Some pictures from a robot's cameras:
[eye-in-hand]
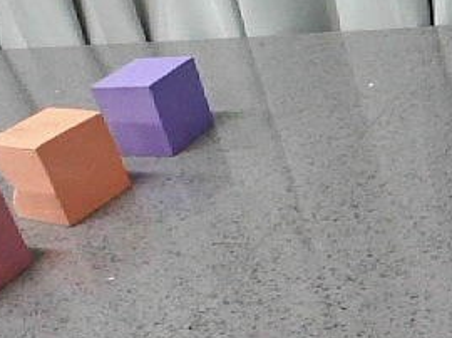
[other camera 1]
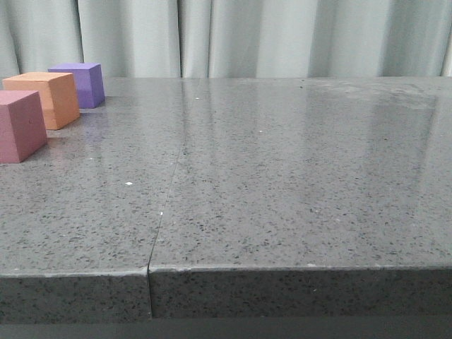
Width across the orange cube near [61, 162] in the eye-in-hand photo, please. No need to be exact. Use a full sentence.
From the image, the width of the orange cube near [61, 162] in the eye-in-hand photo is estimated at 75mm.

